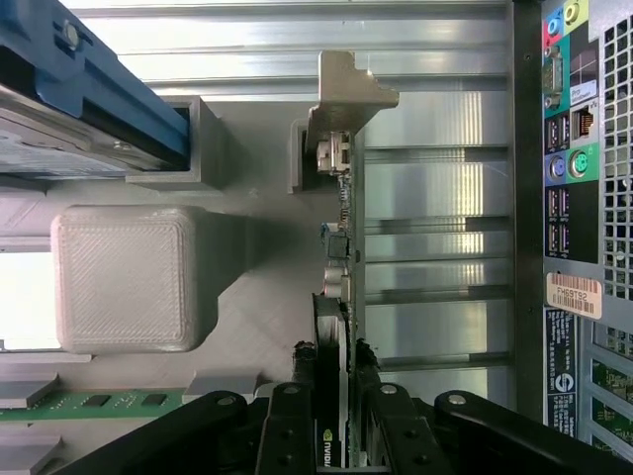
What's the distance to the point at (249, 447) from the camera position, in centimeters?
10 centimeters from the camera.

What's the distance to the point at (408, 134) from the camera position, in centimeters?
22 centimeters from the camera.

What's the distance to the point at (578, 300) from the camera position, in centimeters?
18 centimeters from the camera.

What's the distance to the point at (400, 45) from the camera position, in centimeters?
21 centimeters from the camera.

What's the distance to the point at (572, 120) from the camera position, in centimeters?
18 centimeters from the camera.

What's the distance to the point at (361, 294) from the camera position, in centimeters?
22 centimeters from the camera.

